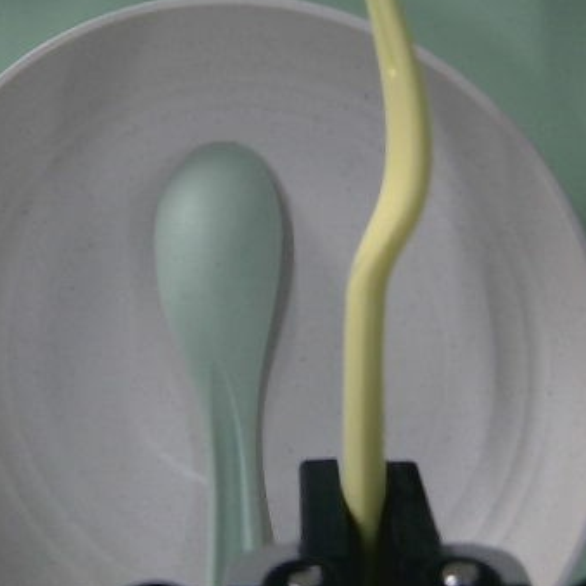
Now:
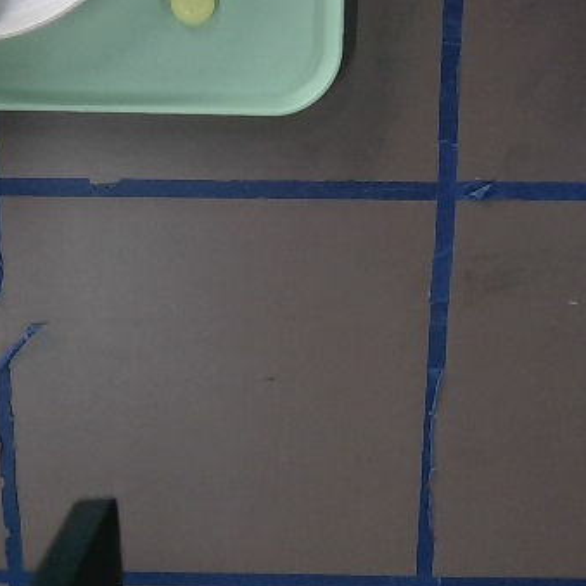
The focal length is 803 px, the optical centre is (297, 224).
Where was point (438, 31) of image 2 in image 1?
out of view
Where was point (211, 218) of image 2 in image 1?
out of view
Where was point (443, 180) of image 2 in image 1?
out of view
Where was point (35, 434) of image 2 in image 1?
out of view
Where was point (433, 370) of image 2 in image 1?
out of view
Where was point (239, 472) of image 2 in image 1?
out of view
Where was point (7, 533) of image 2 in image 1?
out of view
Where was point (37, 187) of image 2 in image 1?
out of view
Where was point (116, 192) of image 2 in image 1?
out of view
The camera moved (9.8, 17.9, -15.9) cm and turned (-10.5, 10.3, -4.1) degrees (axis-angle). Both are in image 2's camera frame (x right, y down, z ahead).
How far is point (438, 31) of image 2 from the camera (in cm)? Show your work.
Match in image 1: out of view, so can't triangulate
Depth ≈ 40.8 cm
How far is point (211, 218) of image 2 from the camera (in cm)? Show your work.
Match in image 1: out of view, so can't triangulate
Depth ≈ 43.2 cm
